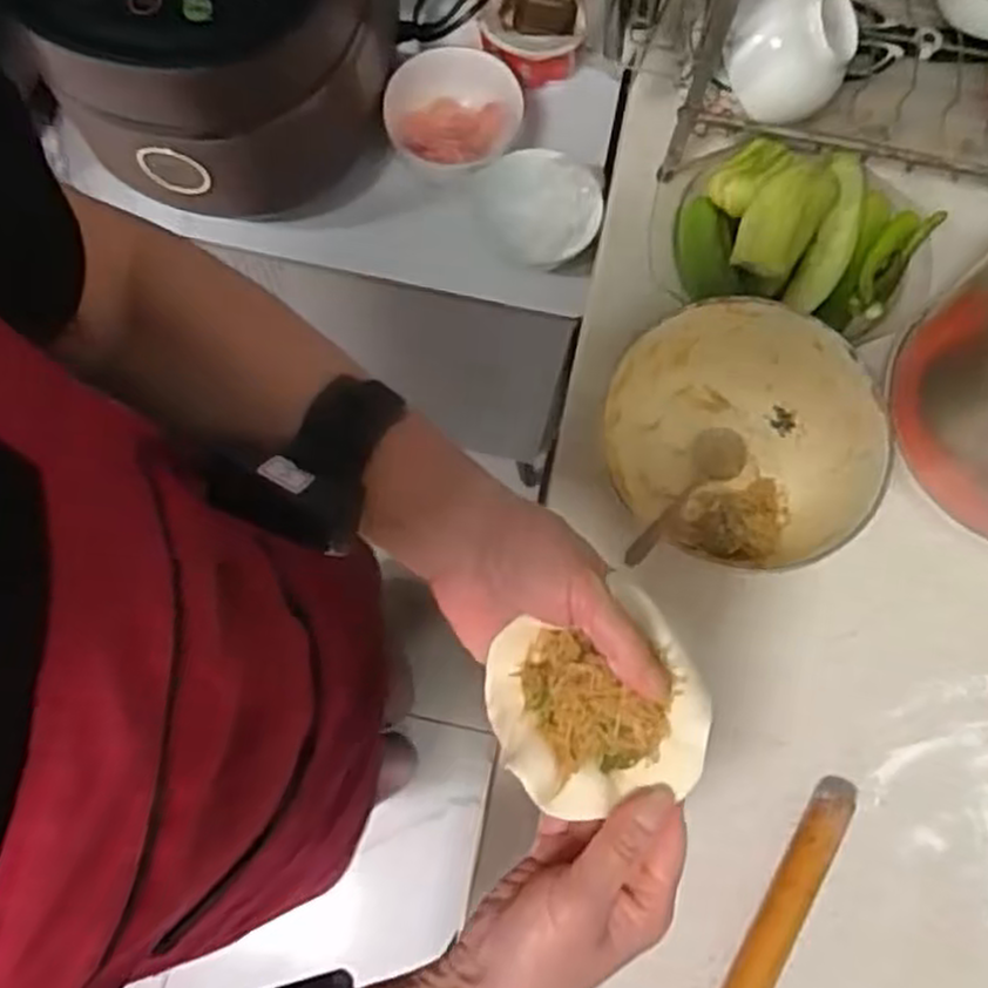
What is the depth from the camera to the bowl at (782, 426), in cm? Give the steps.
Opposite edges: (600, 433), (890, 433)
Actual size parallel to the image plane ≈ 21.7 cm
Size in pixels = 890 - 600 = 290 px
Focal length ≈ 890 px
Distance from the camera = focal length × actual size / size in pixels = 890 × 21.7 / 290 = 66.6 cm
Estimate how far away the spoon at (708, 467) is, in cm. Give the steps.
Opposite edges: (721, 428), (633, 567)
Actual size parallel to the image plane ≈ 12.0 cm
Size in pixels = √((721 - 633)² + (567 - 428)²) = 165 px
Distance from the camera = focal length × actual size / size in pixels = 890 × 12.0 / 165 = 64.7 cm
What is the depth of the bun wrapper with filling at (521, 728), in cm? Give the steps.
Opposite edges: (611, 572), (609, 813)
Actual size parallel to the image plane ≈ 11.2 cm
Size in pixels = √((611 - 609)² + (813 - 572)²) = 241 px
Distance from the camera = focal length × actual size / size in pixels = 890 × 11.2 / 241 = 41.4 cm
